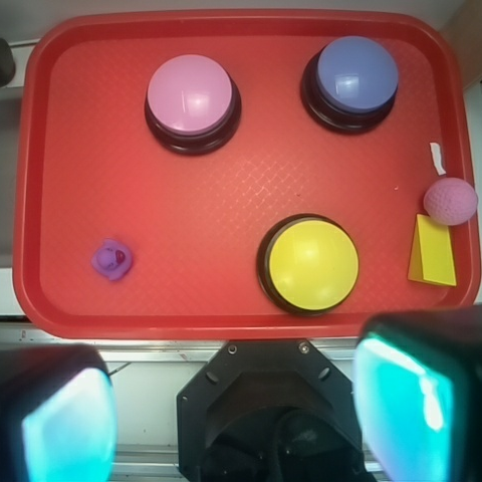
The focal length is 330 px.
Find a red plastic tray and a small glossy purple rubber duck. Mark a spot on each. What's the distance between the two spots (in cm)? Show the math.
Red plastic tray: pixel (96, 178), depth ≈ 32.4 cm
Small glossy purple rubber duck: pixel (111, 260), depth ≈ 30.0 cm
Gap across the image ≈ 8.4 cm
Depth gap = 32.4 - 30.0 = 2.4 cm
Straight-line distance = √(gap across the image² + depth gap²) = √(8.4² + 2.4²) = 8.7 cm
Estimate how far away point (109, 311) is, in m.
0.311
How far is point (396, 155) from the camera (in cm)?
33.4
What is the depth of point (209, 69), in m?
0.293
